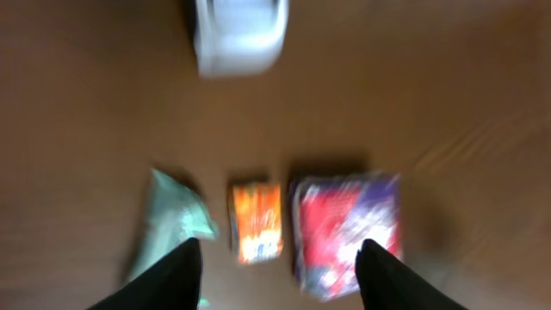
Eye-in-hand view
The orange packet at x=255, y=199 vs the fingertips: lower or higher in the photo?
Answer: In the photo, the orange packet at x=255, y=199 appears higher than the fingertips.
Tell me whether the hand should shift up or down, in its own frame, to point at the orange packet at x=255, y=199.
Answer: For pointing at the orange packet at x=255, y=199, the required vertical shift in the tool frame is down.
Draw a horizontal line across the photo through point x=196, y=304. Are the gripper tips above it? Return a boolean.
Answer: True.
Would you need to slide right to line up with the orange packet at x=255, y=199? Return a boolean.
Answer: false
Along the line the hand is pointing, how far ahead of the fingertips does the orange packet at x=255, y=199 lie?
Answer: The forward offset of the orange packet at x=255, y=199 from the gripper's fingertips along the gripper's pointing direction is 0.189 m.
